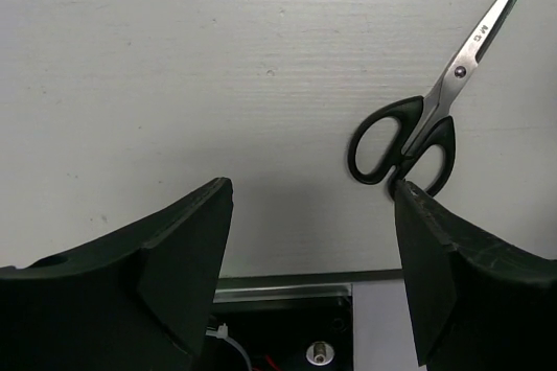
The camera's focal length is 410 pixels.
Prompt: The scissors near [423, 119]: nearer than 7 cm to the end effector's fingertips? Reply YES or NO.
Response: NO.

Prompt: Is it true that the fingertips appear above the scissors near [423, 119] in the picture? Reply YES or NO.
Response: NO.

